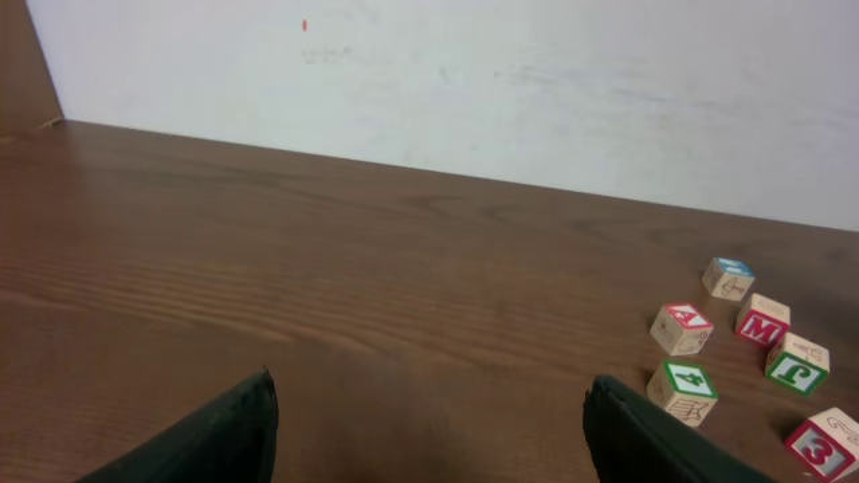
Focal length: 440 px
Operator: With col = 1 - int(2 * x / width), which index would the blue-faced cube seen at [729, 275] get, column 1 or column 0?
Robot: column 0
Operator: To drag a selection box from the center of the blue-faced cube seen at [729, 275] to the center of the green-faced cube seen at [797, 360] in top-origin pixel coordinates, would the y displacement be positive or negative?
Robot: positive
